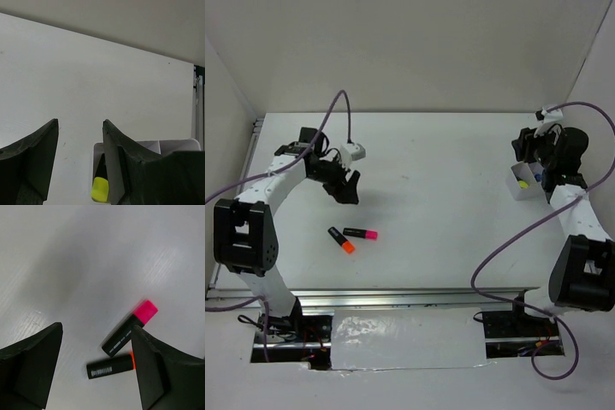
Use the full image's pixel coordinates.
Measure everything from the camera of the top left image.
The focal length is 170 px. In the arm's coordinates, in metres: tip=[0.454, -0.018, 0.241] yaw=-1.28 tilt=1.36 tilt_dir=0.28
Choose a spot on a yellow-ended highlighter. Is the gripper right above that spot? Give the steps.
Yellow-ended highlighter: pixel (100, 189)
Going straight down, the gripper lands at: (79, 161)
Offset right in the picture ~ 0.034 m
Offset up in the picture ~ -0.051 m
Picture right, in the arm's axes = (cos(yaw), sin(yaw)) = (cos(-1.28), sin(-1.28)) = (0.287, -0.958)
Picture up, in the arm's axes = (-sin(yaw), cos(yaw)) = (0.958, 0.287)
Move = offset right * picture right + offset up * picture up = 0.034 * (0.287, -0.958) + (-0.051) * (0.958, 0.287) = (-0.039, -0.047) m
Goal = tip + move = (0.454, -0.018) + (-0.039, -0.047) = (0.415, -0.065) m
Length of the move = sqrt((-0.039)**2 + (-0.047)**2) = 0.061 m
Lined up (within 0.02 m)? 0.061 >= 0.02, so no
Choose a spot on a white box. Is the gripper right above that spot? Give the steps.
White box: pixel (153, 147)
Going straight down, the gripper lands at: (79, 161)
Offset right in the picture ~ 0.119 m
Offset up in the picture ~ 0.009 m
Picture right, in the arm's axes = (cos(yaw), sin(yaw)) = (cos(-1.28), sin(-1.28)) = (0.287, -0.958)
Picture up, in the arm's axes = (-sin(yaw), cos(yaw)) = (0.958, 0.287)
Move = offset right * picture right + offset up * picture up = 0.119 * (0.287, -0.958) + 0.009 * (0.958, 0.287) = (0.043, -0.111) m
Goal = tip + move = (0.454, -0.018) + (0.043, -0.111) = (0.497, -0.129) m
Length of the move = sqrt(0.043**2 + (-0.111)**2) = 0.119 m
Lined up (within 0.02 m)? 0.119 >= 0.02, so no
